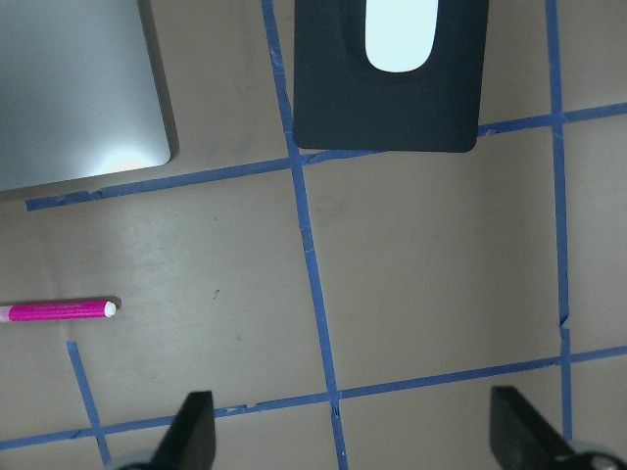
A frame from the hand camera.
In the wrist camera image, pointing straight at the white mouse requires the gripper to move up.
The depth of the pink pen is 42.9 cm.
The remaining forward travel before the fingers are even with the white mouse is 24.1 cm.
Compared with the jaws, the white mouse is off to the right.
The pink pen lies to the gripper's left.
